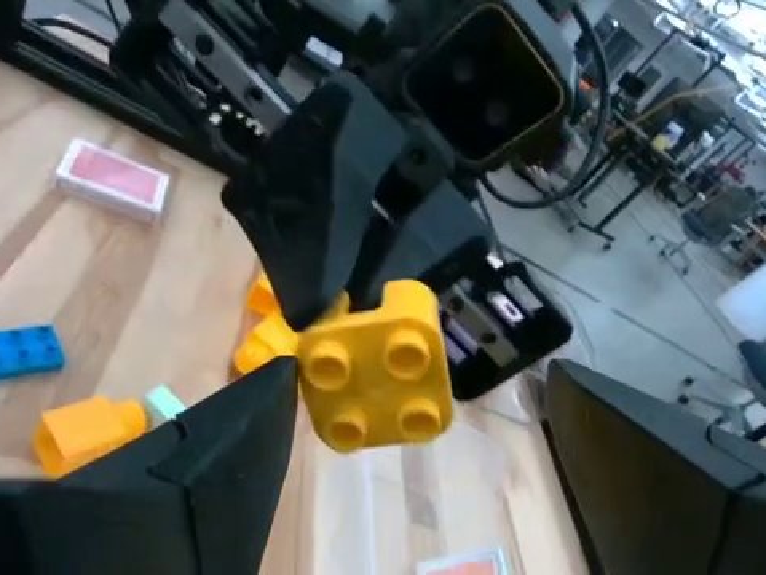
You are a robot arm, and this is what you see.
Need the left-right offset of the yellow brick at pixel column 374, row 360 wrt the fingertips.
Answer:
0.4 in to the left.
